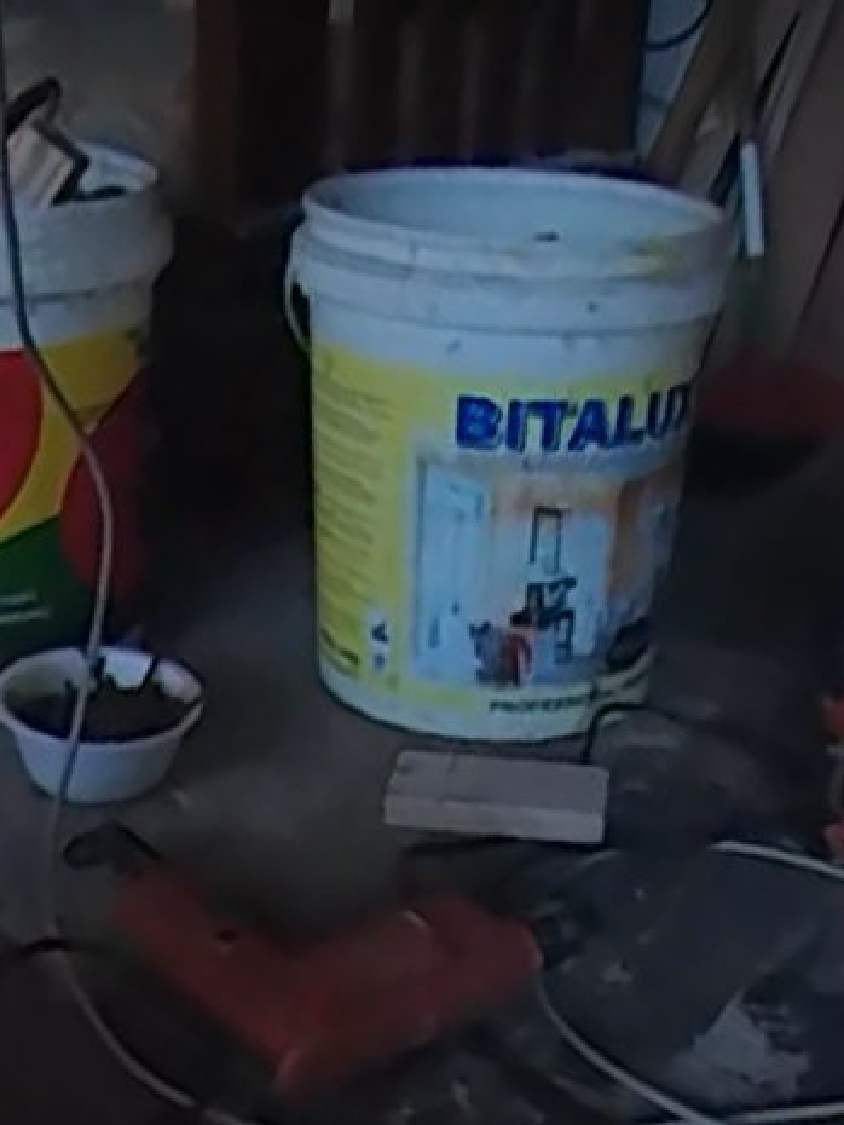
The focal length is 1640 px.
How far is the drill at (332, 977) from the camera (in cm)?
91.6
